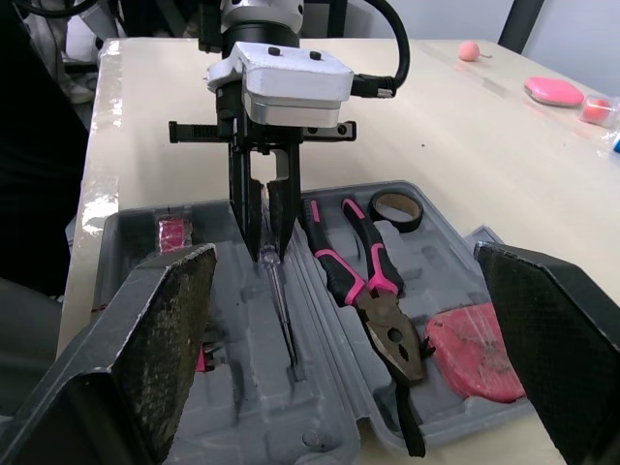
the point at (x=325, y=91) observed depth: 16 cm
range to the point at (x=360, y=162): 39 cm
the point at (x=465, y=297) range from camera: 25 cm
